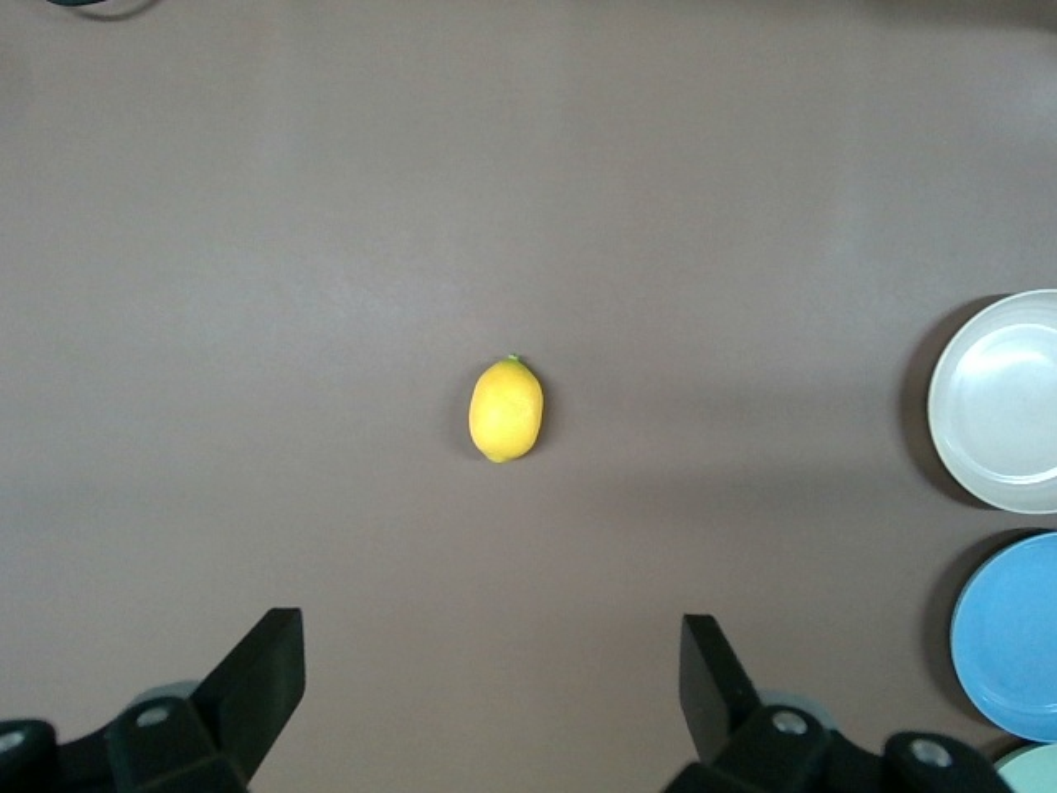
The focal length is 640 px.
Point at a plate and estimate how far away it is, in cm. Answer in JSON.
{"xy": [993, 392], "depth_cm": 56.9}
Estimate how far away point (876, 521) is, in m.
0.59
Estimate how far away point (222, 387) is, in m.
0.59
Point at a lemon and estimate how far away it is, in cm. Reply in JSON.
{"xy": [507, 395], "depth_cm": 52.8}
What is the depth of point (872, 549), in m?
0.59
